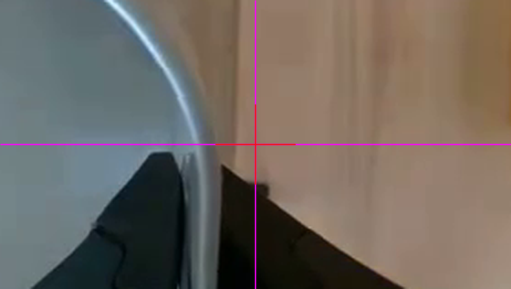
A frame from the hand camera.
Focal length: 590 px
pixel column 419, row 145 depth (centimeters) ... 29.6
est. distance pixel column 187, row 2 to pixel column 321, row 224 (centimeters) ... 12.8
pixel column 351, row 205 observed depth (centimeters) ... 30.6
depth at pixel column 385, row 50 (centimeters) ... 28.7
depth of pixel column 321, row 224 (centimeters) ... 30.9
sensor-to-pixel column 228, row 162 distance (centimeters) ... 30.7
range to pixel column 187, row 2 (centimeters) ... 29.1
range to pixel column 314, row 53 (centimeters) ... 29.1
